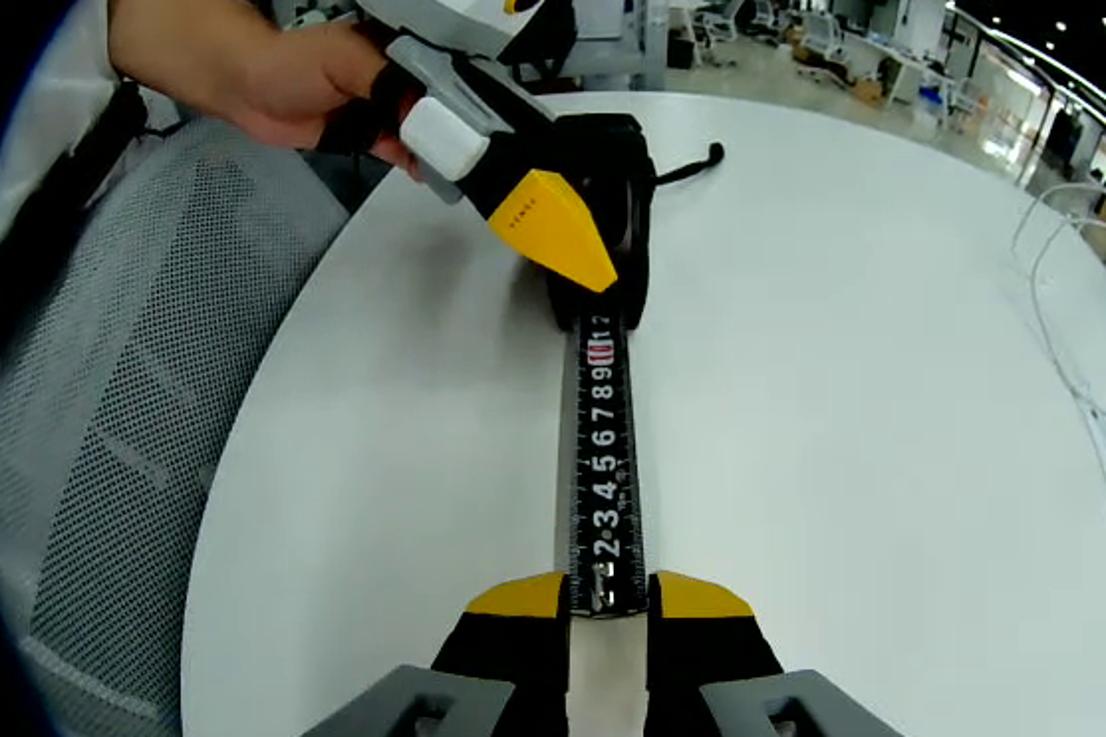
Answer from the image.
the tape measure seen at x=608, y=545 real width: 2 cm.
